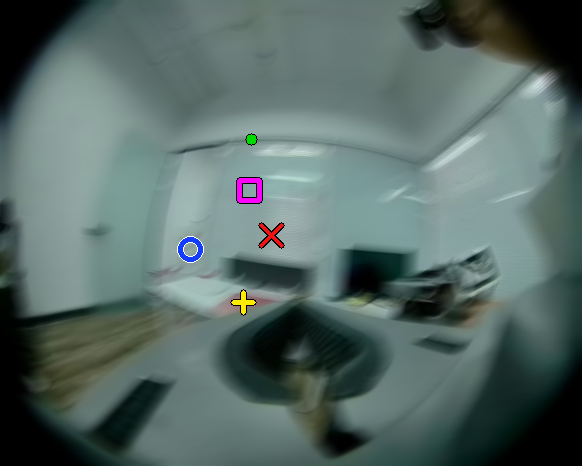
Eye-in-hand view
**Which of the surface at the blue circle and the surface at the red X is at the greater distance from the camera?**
The surface at the blue circle

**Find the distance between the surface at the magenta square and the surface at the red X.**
0.52 metres

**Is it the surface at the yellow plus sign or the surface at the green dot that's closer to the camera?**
The surface at the yellow plus sign

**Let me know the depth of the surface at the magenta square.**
1.34 metres

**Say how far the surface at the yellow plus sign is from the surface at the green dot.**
1.66 metres

